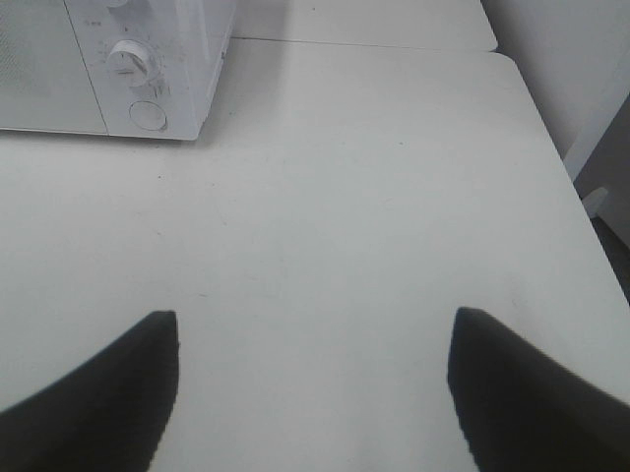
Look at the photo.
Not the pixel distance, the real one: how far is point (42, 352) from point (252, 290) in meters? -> Point (42, 352) and point (252, 290) are 0.161 meters apart.
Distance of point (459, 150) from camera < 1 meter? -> yes
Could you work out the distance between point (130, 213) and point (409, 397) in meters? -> The estimated distance from point (409, 397) to point (130, 213) is 0.298 meters.
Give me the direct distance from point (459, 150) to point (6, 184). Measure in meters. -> The 3D distance between point (459, 150) and point (6, 184) comes to 0.471 meters.
